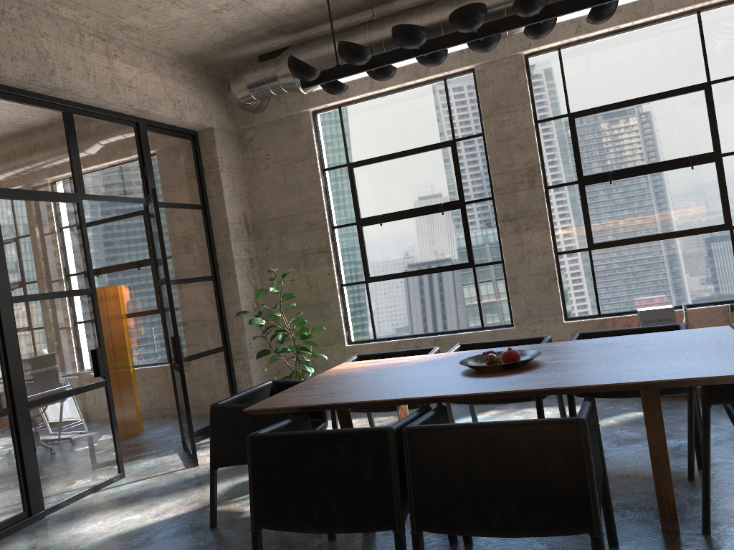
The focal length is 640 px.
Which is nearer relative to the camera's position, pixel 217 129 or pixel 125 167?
pixel 125 167

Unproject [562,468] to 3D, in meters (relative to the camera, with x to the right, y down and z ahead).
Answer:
(0.69, 0.69, 2.25)

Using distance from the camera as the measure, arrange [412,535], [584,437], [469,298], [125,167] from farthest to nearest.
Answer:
1. [469,298]
2. [125,167]
3. [412,535]
4. [584,437]

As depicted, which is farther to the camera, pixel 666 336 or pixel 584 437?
pixel 666 336

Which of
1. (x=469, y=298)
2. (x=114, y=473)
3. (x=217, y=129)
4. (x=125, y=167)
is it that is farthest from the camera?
(x=217, y=129)

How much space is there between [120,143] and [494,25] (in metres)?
3.76

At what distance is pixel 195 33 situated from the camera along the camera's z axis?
5.89 metres

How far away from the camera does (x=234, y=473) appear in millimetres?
4853

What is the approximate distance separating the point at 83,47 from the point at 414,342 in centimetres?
399

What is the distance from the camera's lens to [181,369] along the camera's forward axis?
205 inches

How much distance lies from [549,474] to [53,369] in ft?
12.7

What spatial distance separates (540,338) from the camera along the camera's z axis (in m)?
4.41

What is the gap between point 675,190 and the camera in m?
5.56

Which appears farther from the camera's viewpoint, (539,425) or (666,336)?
(666,336)

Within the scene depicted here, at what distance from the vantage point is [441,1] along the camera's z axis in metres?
5.46

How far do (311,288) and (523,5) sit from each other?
14.2 ft

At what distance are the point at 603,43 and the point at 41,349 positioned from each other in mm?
5327

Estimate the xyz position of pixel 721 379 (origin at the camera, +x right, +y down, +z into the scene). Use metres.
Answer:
(1.37, 0.41, 2.46)

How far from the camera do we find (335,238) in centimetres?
680

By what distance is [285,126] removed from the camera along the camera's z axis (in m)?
6.86

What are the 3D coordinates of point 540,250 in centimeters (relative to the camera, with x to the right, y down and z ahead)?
(163, -23, 595)

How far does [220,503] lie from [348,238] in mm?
3266

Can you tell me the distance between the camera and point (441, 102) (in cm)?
628
